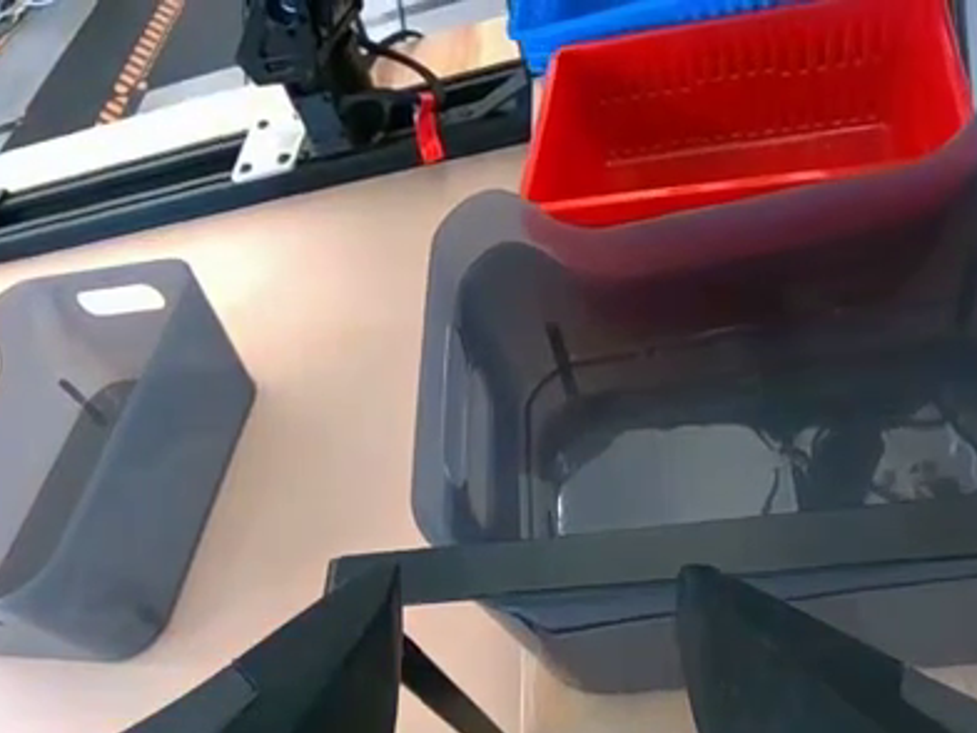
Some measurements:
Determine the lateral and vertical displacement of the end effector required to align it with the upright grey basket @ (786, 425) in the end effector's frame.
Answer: Right 10.6cm, then down 3.5cm
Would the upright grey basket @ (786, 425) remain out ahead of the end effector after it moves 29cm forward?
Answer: No
